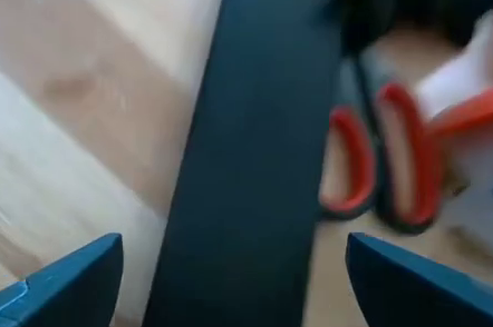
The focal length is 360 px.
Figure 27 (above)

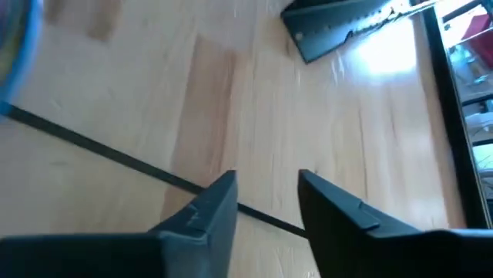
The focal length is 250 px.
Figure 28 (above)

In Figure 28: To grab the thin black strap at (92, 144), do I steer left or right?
Left
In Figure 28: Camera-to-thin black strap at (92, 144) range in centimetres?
11.3 cm
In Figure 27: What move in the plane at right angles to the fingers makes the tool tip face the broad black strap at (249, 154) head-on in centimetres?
Right 0.6 cm, then up 2.1 cm
